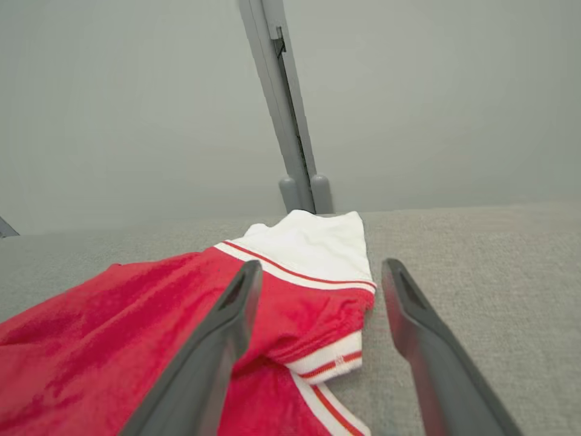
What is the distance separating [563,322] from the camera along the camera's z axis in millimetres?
164

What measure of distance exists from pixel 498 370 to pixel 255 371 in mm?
143

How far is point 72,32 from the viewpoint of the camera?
1.872 ft

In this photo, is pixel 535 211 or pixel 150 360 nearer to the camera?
pixel 150 360

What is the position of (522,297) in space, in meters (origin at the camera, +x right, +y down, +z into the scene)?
(0.158, 0.054, 0.185)

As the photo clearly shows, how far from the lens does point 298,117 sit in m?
0.575

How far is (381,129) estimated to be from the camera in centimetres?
55.1

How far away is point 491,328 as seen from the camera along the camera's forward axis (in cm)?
17.2

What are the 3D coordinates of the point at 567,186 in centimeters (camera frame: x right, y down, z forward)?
(53.7, -6.3, 52.9)

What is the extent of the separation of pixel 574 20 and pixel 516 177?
0.257 m

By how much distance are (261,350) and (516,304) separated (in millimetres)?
170

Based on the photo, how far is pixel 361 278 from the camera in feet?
0.734

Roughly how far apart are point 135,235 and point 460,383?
15.70 inches

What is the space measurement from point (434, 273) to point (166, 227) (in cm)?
31.6

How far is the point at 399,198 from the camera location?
63.1cm

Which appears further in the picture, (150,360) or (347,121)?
(347,121)

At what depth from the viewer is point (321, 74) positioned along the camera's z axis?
1.699 ft

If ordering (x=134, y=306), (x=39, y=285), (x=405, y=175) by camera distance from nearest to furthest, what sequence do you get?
(x=134, y=306) → (x=39, y=285) → (x=405, y=175)

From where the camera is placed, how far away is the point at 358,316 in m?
0.163

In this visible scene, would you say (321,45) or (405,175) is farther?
(405,175)

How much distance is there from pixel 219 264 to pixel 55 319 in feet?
0.393

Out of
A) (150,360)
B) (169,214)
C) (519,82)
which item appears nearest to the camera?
(150,360)

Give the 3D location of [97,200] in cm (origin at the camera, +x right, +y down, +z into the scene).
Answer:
(-51.2, -4.4, 83.7)
